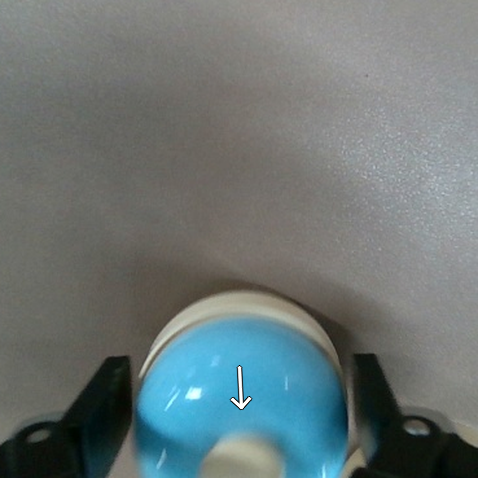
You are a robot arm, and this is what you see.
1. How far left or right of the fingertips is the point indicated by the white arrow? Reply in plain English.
Approximately 0.1 inches right.
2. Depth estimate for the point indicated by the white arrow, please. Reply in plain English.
It's roughly 4.8 inches from the lens.
